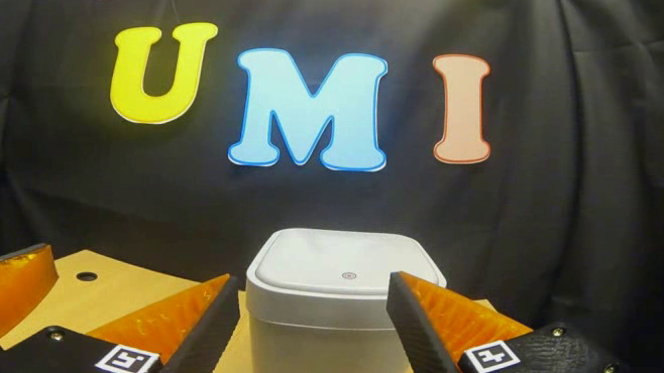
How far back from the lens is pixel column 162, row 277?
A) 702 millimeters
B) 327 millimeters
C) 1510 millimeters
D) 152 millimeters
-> A
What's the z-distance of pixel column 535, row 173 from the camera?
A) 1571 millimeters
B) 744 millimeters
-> B
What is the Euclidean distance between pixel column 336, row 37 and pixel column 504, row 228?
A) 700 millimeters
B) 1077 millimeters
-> A
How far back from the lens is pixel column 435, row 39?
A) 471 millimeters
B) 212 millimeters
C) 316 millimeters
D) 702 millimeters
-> D
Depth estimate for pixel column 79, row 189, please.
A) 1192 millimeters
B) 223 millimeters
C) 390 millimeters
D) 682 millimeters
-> D
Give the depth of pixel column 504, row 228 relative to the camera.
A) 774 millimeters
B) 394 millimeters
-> A
